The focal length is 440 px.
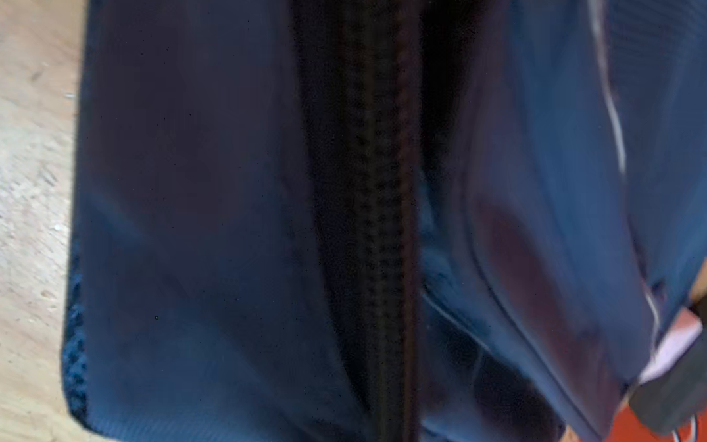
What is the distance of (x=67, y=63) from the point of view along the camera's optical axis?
136 mm

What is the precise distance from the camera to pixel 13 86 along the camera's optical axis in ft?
0.437

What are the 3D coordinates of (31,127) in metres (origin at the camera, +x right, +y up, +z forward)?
(-0.096, 0.025, 0.140)

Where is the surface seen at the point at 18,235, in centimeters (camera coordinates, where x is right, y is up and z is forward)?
(-11.2, -0.5, 15.4)

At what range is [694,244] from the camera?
8.65 inches

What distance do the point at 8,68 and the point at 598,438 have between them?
9.44 inches

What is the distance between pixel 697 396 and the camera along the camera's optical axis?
1.818 ft

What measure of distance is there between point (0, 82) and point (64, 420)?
0.146 m

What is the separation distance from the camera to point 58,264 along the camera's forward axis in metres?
0.165

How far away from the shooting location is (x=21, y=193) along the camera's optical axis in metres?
0.148

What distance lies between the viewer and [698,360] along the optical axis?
0.524 m

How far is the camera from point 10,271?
0.522ft

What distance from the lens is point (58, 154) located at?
0.147 m

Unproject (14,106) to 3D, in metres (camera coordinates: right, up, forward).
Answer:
(-0.098, 0.030, 0.136)
